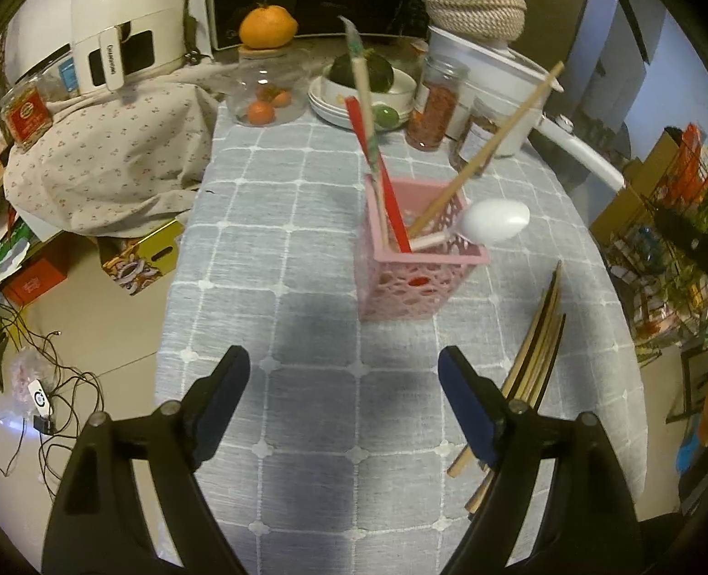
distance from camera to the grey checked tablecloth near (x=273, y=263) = 26 cm
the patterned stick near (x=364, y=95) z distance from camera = 13 cm
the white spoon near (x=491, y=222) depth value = 16 cm
